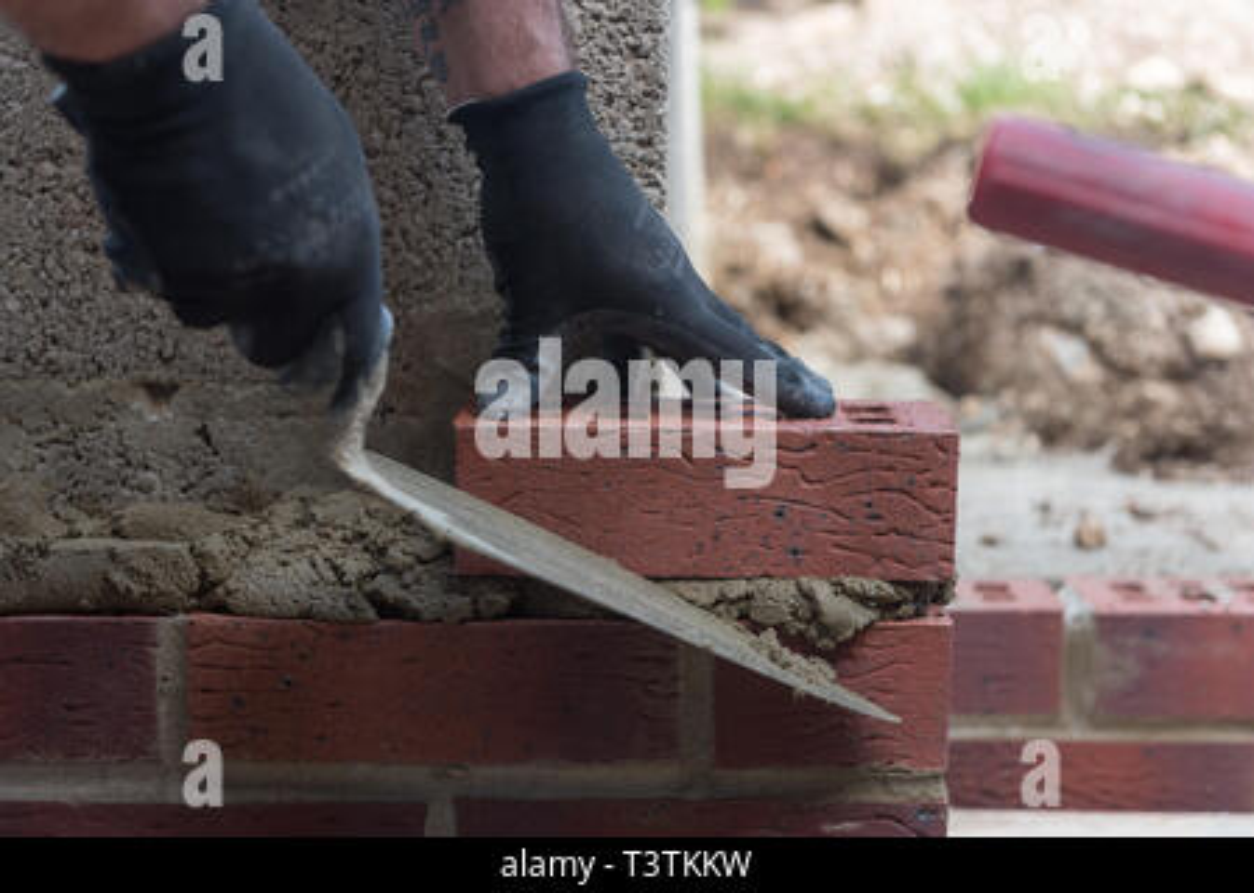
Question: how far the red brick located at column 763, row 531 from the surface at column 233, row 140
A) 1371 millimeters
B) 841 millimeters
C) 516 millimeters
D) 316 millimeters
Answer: D

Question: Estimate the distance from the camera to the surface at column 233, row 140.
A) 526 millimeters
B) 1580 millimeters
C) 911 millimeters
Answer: C

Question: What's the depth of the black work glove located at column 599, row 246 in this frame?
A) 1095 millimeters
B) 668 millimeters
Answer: A

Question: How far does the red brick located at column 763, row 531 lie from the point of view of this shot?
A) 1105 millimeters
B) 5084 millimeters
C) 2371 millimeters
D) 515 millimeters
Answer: A

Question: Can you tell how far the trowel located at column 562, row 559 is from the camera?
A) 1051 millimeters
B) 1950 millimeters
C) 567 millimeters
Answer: A

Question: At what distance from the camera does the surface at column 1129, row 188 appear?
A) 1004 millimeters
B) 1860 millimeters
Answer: A

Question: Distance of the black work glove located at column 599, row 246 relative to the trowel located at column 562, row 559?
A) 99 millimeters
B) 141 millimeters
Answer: B

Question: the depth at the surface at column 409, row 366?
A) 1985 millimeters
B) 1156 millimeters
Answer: B

